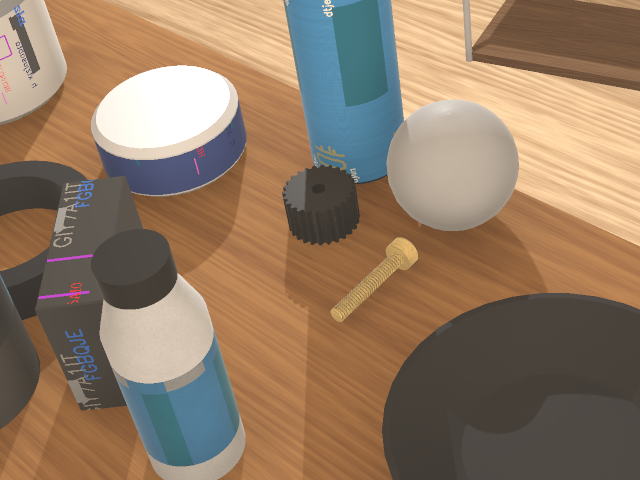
- From the camera's point of view, is the bottle located at x=166, y=359 or the ball located at x=452, y=165 farther away? Return JSON.
- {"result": "ball"}
- Measure the straight-line distance from the gear located at x=321, y=204 to the can located at x=170, y=130. Measure in millimetres. A rough figure will do. Return JSON.
- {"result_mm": 102}
- What is the direct line distance between the bottle located at x=166, y=359 and the spot at x=11, y=408 (millimetres)? A rough figure will do. Return JSON.
- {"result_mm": 131}
- Which one is more distant from the lens: the spot at x=118, y=344 or the gear located at x=321, y=204? Return JSON.
- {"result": "gear located at x=321, y=204"}
- If you measured straight from the spot at x=366, y=70 to the ball located at x=452, y=165 with a ruler, what would you get (millimetres)? A rough figure will do. Return JSON.
- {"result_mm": 70}
